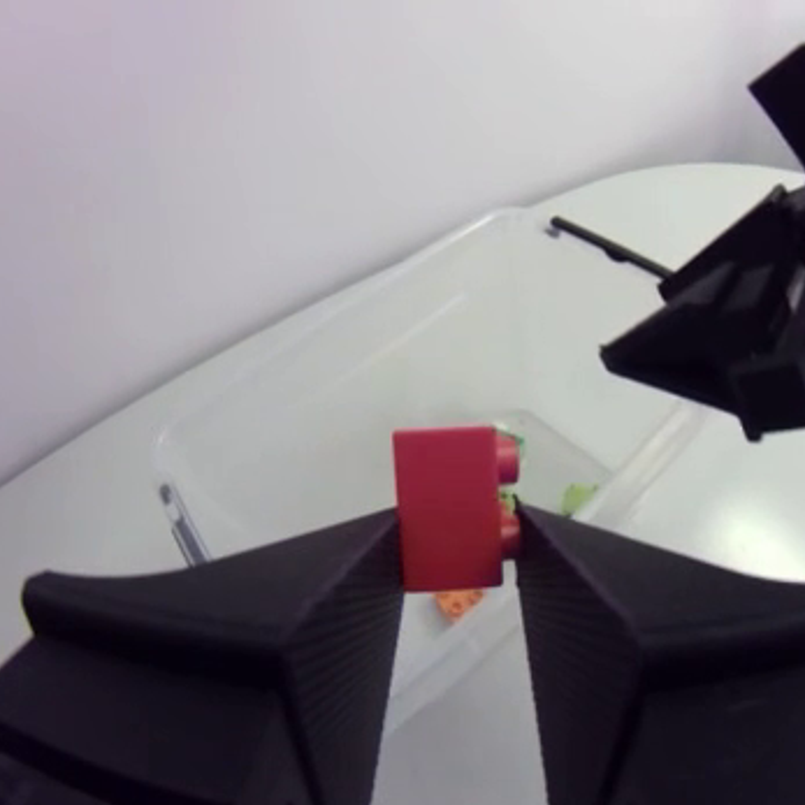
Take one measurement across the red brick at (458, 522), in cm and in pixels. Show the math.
Physical size ≈ 3.3 cm
Edge pixels: (455, 428), (461, 593)
Size in pixels = √((461 - 455)² + (593 - 428)²) = 165 px
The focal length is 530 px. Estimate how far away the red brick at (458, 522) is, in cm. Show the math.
Distance from the camera = focal length × physical size / size in pixels = 530 × 3.3 / 165 = 10.6 cm
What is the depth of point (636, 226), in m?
0.613
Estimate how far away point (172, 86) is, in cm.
35.4
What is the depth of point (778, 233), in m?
0.184
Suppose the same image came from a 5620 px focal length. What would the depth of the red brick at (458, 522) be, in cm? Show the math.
Distance from the camera = focal length × physical size / size in pixels = 5620 × 3.3 / 165 = 112.4 cm
